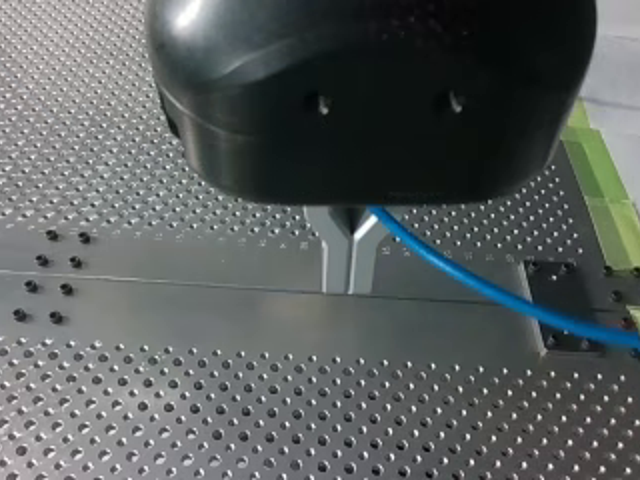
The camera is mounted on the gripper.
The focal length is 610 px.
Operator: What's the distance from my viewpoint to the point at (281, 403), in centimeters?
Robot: 47.4 centimetres
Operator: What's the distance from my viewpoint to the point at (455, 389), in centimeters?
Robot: 49.6 centimetres
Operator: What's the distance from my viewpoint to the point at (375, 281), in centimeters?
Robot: 56.4 centimetres
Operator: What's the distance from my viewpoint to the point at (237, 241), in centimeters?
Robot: 58.1 centimetres
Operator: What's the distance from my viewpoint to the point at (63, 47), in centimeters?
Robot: 76.9 centimetres
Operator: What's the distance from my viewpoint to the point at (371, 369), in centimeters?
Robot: 50.2 centimetres
